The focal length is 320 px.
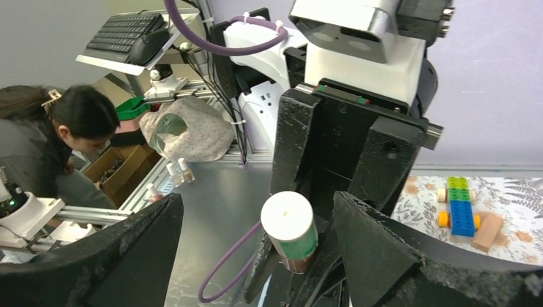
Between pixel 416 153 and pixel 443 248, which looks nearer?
pixel 443 248

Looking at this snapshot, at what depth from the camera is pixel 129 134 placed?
2.265 m

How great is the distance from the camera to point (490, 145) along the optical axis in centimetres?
71.2

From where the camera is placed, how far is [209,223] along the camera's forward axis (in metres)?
0.708

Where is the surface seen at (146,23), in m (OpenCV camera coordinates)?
(-0.289, -0.301, 0.723)

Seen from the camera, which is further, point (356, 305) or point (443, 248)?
point (356, 305)

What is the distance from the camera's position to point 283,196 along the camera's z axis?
14.5cm

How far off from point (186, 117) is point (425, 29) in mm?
775

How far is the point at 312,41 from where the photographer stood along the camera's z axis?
163 millimetres

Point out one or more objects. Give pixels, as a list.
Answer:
- person (41, 140)

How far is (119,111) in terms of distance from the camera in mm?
2295

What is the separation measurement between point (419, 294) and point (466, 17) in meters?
0.662

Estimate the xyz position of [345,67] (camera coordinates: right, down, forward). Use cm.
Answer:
(3.9, -4.5, 16.8)

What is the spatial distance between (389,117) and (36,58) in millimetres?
2277

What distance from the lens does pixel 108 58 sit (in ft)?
2.443

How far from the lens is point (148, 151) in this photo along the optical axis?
2.277 meters

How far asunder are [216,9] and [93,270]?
0.708 m

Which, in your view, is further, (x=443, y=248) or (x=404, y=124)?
(x=404, y=124)
